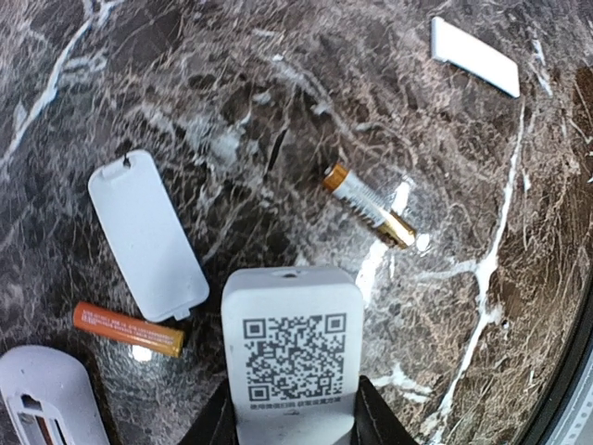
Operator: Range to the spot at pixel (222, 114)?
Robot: 11.4 centimeters
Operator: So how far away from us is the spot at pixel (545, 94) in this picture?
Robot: 14.7 centimeters
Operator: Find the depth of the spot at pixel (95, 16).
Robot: 10.3 centimeters
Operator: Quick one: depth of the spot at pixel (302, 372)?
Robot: 7.5 centimeters
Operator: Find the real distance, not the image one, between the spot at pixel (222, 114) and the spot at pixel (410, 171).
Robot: 8.0 centimeters
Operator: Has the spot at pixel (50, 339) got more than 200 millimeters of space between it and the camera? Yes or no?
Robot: no
